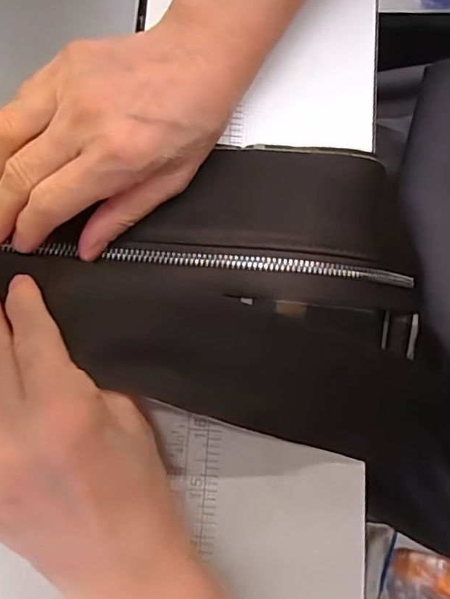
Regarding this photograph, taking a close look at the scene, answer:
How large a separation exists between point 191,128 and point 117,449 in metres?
0.129

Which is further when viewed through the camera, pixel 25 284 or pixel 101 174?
pixel 25 284

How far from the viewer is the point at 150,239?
247 mm

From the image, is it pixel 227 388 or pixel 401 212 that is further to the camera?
pixel 401 212

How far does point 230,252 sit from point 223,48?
9.1 cm

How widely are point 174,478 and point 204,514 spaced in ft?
0.067

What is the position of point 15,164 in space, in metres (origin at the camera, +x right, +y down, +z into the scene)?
(-0.085, -0.056, 0.207)

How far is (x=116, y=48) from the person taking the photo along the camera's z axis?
212mm

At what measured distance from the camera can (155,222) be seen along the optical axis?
0.248 meters

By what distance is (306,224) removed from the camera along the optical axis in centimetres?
24.3

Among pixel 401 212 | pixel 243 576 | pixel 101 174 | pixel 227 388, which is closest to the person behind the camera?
pixel 101 174

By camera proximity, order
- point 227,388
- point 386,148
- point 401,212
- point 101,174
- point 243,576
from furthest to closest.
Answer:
point 386,148 > point 401,212 > point 243,576 > point 227,388 > point 101,174

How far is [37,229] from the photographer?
0.220 metres

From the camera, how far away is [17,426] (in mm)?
188

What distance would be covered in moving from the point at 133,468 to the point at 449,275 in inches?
7.65

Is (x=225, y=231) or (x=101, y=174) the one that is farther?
(x=225, y=231)

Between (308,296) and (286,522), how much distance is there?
100mm

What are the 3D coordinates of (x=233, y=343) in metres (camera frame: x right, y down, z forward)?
(0.004, 0.017, 0.230)

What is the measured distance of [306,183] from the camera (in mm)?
245

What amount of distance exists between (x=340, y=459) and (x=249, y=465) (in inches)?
1.60

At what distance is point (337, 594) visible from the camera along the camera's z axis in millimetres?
250

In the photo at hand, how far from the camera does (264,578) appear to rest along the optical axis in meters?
0.251

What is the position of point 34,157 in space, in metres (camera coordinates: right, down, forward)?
(-0.077, -0.058, 0.204)
